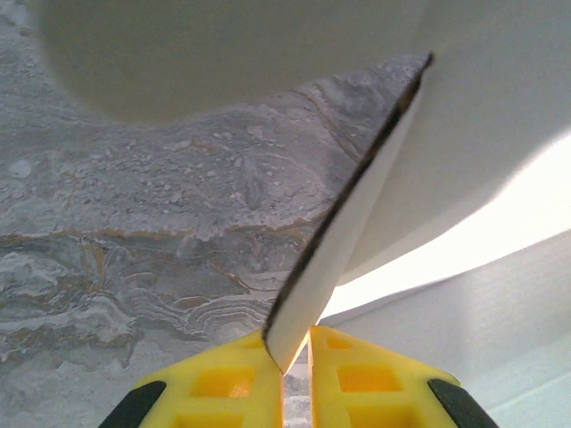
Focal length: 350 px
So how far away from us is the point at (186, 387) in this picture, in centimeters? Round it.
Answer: I'd estimate 6 centimeters.
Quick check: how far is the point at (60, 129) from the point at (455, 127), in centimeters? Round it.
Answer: About 23 centimeters.
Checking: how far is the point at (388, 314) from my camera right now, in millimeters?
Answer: The point at (388, 314) sits about 181 millimeters away.
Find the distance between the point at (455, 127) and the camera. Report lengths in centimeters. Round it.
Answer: I'd say 21 centimeters.
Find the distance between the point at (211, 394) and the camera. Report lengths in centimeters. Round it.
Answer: Roughly 7 centimeters.
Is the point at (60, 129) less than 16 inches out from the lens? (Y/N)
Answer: Y
